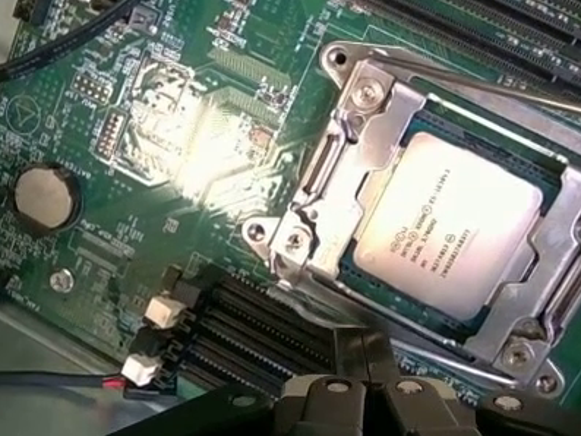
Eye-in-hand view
Operator: Which side of the cpu do I nudge, left or right, so it ends up farther from the middle of the image?
Robot: left
Operator: Compared with the right side of the image, does the left side show less or more of the cpu?
Robot: less
